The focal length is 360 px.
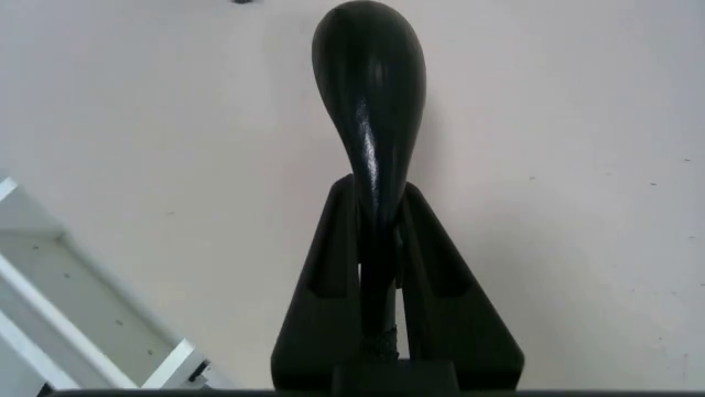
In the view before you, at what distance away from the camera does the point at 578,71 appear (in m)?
0.205

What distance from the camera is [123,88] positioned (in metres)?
0.187

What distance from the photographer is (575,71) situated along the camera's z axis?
205 mm

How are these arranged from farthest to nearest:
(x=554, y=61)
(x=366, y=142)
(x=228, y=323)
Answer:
(x=554, y=61) → (x=228, y=323) → (x=366, y=142)

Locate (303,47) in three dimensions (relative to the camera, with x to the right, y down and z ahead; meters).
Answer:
(-0.025, -0.083, 0.198)

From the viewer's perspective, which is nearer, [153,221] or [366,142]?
[366,142]

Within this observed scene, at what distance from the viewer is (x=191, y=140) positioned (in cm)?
18.1

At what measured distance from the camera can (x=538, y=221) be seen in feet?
0.588

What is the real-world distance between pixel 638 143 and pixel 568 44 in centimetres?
6.9

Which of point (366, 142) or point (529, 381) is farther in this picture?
point (529, 381)

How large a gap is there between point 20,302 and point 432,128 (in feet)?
1.645

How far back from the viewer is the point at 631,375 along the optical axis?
0.536 feet

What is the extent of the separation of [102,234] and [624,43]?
0.305 metres

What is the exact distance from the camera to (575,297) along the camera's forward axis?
171mm

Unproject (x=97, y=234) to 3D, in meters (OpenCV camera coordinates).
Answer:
(-0.118, 0.017, 0.168)

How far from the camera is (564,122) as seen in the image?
0.195 m

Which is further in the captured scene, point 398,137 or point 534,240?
point 534,240

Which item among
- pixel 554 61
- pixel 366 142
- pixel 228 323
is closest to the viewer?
pixel 366 142

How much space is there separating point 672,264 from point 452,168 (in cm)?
12.1

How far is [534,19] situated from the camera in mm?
212

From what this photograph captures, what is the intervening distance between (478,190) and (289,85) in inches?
4.46

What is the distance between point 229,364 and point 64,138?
0.455ft

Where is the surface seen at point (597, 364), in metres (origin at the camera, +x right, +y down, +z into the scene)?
(0.116, 0.077, 0.164)
